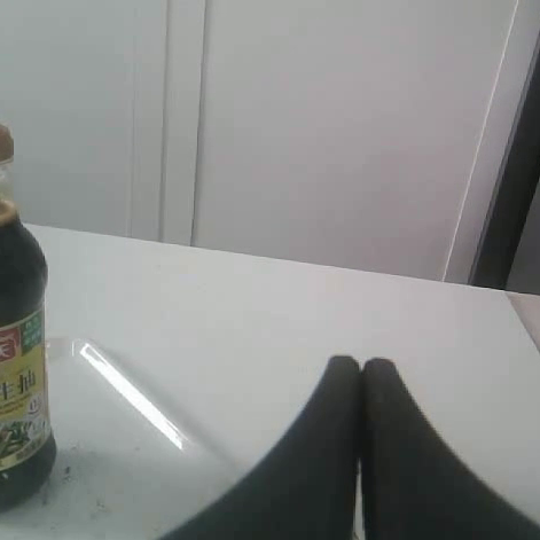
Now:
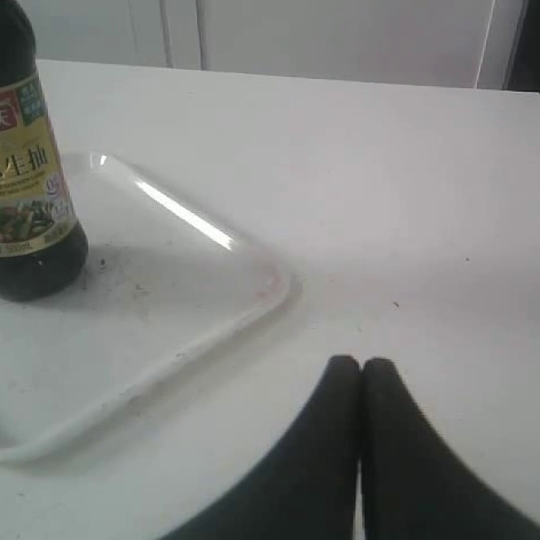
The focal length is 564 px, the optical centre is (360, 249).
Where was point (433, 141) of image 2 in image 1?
[403, 338]
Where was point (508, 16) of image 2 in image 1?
[476, 205]
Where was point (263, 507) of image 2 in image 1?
on the gripper
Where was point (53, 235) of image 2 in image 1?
[25, 452]
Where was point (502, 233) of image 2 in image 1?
[464, 450]
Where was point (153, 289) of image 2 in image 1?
[113, 506]
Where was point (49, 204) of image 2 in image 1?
[28, 423]
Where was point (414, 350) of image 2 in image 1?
out of view
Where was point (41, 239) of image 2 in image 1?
[14, 456]
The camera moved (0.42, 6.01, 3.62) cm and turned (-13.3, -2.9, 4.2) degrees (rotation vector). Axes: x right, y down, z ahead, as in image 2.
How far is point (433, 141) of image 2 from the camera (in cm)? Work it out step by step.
Same point in image 1: (403, 338)
Lens distortion: small
Corrected for the turn = (403, 338) rotated by (13.3, 2.9, -4.2) degrees = (433, 202)
Disparity in y = 202 - 141 = 61 px
Pixels from centre = 202 - 249 = -47 px
Depth = (focal length · move down - pixels from centre · move ahead) / disparity = (564 · 6.01 - (-47) · 3.62) / 61 = (3389.64 - (-170.14)) / 61 = 3559.78 / 61 = 58.4 cm
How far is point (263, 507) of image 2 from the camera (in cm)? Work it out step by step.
Same point in image 1: it moves with the camera, so can't triangulate
Estimated depth ≈ 6.5 cm
